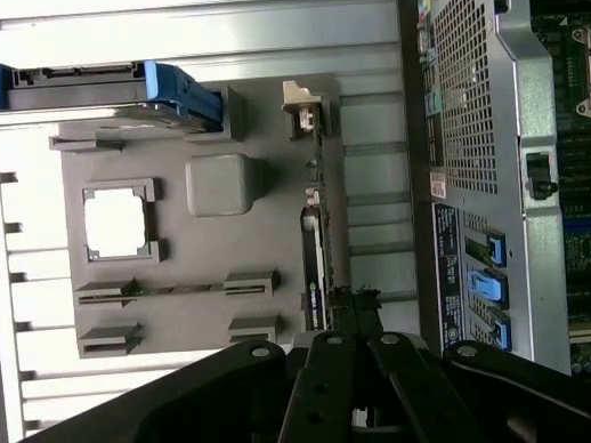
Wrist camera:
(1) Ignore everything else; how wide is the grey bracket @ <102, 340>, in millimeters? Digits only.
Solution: 20
